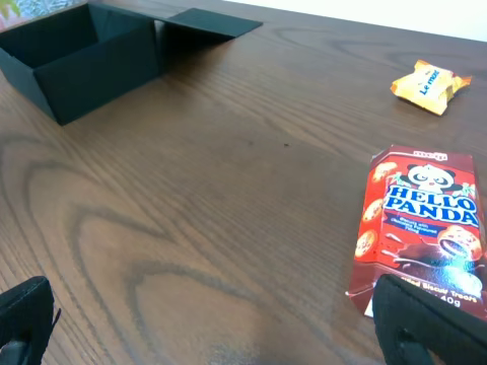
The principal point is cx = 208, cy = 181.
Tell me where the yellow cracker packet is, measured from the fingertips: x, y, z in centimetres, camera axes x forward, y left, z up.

[27.2, -24.8, 14.0]

